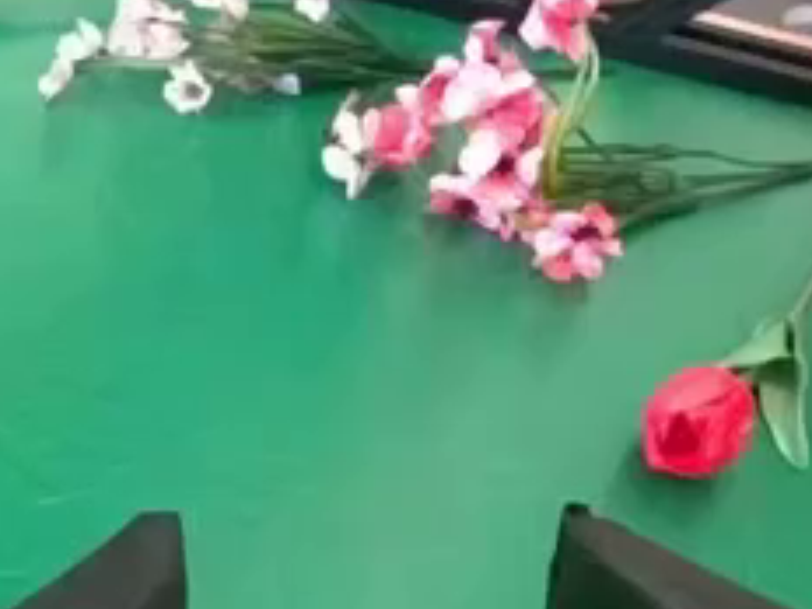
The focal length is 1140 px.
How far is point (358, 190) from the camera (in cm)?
49.7
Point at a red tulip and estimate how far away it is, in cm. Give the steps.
Location: (701, 407)
Edges: (642, 421), (754, 421)
Size in the image = 754 − 642 = 112 px
Actual size ≈ 3.4 cm
Distance from the camera = focal length × actual size / size in the image = 1140 × 3.4 / 112 = 34.6 cm
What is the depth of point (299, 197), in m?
0.482
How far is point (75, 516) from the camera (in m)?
0.310
